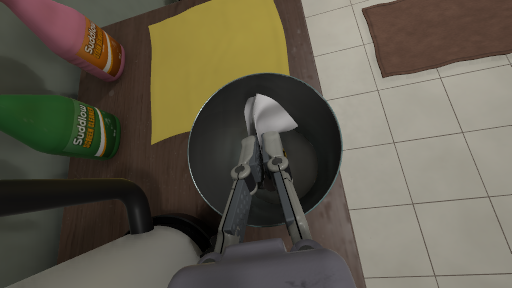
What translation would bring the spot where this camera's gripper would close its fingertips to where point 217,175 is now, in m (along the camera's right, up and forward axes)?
(-0.040, -0.022, 0.045)

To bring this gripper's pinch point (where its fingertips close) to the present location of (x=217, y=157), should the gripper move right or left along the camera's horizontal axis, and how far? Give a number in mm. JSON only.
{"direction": "left", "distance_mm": 42}

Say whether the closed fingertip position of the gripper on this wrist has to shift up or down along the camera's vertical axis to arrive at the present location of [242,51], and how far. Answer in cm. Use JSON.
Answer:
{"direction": "up", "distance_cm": 15.9}

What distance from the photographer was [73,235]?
300 mm

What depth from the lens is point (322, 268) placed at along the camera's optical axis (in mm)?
47

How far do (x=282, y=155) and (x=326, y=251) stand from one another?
0.064 meters

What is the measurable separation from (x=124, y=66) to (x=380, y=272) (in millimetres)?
1206

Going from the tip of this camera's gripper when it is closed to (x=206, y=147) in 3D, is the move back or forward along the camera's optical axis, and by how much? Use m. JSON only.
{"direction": "forward", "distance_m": 0.033}

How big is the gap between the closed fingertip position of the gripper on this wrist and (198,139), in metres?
0.055

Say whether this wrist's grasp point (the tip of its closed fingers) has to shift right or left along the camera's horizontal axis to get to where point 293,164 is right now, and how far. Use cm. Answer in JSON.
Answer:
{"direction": "right", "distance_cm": 4.5}

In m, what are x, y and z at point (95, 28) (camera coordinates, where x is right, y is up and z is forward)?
(-0.265, 0.191, 0.307)

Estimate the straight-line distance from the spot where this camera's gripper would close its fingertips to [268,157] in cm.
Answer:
1.9

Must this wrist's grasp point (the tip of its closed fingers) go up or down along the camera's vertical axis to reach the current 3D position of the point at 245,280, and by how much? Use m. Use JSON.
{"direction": "down", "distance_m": 0.029}

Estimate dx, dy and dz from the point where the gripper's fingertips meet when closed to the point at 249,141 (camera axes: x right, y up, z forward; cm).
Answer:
(-0.9, 0.9, 0.2)

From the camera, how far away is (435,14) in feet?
3.395

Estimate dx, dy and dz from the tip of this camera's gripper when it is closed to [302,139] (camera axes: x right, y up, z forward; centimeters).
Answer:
(5.8, 1.3, 12.1)

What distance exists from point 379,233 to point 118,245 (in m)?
1.056

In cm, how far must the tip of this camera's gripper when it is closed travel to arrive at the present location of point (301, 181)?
12.9

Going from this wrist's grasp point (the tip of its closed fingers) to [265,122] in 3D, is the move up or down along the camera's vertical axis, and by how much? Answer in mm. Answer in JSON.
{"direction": "up", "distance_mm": 24}

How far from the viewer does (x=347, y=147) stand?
3.253ft
